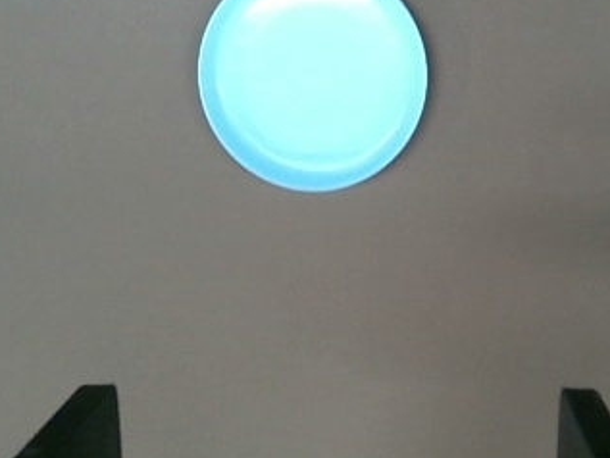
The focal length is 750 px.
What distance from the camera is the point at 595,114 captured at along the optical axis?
1.865 feet

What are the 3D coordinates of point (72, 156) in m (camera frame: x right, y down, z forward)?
(-0.200, -0.064, 0.666)

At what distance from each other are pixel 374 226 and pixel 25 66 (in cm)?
32.7

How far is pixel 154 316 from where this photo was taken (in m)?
0.693

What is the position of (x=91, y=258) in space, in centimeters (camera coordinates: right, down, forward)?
(-18.7, 2.4, 68.9)

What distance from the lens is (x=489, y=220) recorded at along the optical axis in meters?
0.609

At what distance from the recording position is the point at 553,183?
0.590 metres

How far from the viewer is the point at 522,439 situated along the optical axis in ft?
2.153

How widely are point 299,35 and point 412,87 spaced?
0.331 feet

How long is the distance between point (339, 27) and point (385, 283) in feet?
0.717

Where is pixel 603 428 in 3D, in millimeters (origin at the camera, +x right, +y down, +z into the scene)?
(53, 35, 131)

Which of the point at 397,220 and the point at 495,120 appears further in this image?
the point at 397,220

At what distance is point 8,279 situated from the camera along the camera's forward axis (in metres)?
0.711

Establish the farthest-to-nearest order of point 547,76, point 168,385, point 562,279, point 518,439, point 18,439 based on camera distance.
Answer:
point 18,439 > point 168,385 > point 518,439 > point 562,279 > point 547,76

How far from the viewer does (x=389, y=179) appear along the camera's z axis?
616 mm

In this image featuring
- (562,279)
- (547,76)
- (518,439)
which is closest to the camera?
(547,76)

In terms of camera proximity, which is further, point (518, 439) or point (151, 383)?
point (151, 383)

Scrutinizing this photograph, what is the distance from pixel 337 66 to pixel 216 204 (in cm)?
16.0

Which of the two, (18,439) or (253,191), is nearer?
(253,191)

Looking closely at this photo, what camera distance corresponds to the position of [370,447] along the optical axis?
68.6 centimetres

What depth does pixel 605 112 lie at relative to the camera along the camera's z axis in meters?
0.567

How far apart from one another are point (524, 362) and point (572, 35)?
27.8 cm

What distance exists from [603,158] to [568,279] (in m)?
0.106
